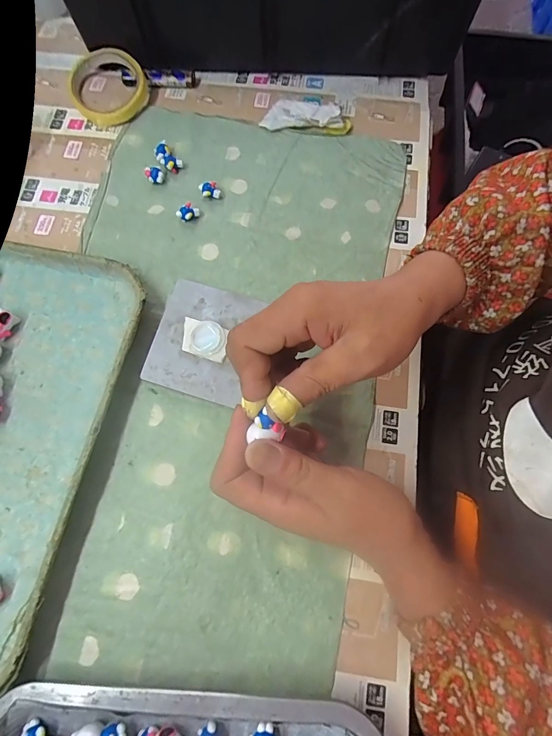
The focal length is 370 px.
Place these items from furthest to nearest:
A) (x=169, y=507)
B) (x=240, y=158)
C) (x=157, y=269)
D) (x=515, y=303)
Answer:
(x=240, y=158) → (x=157, y=269) → (x=169, y=507) → (x=515, y=303)

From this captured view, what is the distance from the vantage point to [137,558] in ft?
0.901

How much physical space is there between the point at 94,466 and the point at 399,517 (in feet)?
0.755

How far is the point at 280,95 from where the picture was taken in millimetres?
401

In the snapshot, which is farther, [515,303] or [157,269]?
[157,269]

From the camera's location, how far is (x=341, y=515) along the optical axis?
21.4 centimetres

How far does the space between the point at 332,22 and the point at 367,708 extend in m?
0.586

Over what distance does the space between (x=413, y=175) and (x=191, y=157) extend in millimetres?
231

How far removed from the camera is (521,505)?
0.234 m

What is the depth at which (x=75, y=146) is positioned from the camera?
39.0cm

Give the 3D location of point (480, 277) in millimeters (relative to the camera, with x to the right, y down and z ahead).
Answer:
(136, -60, 243)

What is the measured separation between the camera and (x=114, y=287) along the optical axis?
33.4 centimetres

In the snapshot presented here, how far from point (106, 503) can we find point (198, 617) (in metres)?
0.110

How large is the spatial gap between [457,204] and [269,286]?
6.42 inches

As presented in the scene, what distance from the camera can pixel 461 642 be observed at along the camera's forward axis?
0.692 ft

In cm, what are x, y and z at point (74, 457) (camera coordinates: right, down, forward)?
(-16.1, 7.2, 29.2)

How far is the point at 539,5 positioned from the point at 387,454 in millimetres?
2222

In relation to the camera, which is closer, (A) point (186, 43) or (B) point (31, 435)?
(B) point (31, 435)

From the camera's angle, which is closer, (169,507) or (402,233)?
(169,507)

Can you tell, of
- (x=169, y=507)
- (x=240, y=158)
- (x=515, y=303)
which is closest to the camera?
(x=515, y=303)

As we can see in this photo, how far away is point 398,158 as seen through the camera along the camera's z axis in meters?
0.376

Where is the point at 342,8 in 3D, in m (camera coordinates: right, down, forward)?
(0.064, -0.345, 0.352)

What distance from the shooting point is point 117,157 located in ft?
1.252
